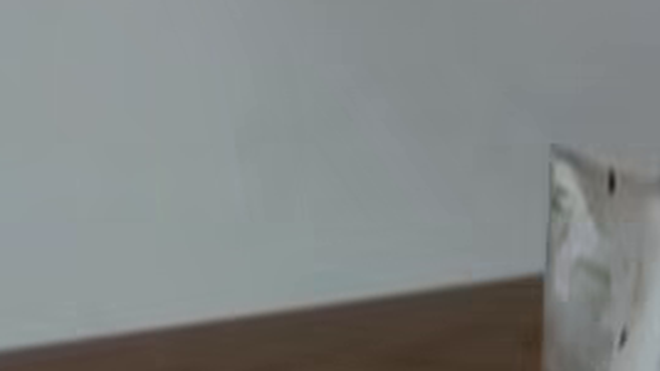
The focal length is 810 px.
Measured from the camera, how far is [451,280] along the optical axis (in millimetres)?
681

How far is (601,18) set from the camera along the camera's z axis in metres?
0.633

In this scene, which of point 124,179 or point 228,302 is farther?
point 228,302

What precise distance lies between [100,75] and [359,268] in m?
0.255

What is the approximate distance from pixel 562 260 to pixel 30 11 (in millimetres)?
414

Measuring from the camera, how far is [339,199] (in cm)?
64.0

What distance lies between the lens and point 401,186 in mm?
647

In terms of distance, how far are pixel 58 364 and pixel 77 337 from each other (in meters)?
0.041

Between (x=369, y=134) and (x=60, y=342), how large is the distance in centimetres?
29.4

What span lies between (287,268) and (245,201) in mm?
67

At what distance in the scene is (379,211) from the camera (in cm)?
64.9

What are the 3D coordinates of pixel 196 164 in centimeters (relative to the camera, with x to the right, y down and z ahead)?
(-10.2, -1.6, 61.0)

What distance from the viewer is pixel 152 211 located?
2.017 ft

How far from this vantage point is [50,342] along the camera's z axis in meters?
0.633

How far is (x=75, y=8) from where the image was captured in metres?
0.561

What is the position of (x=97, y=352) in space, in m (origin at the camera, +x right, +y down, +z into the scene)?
(-0.180, 0.129, 0.615)

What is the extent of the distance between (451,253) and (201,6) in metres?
0.285

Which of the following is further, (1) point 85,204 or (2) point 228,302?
(2) point 228,302

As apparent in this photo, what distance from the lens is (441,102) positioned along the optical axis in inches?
24.81

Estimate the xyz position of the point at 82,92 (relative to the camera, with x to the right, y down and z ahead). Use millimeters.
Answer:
(-179, -67, 579)

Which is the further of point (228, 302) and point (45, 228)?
point (228, 302)
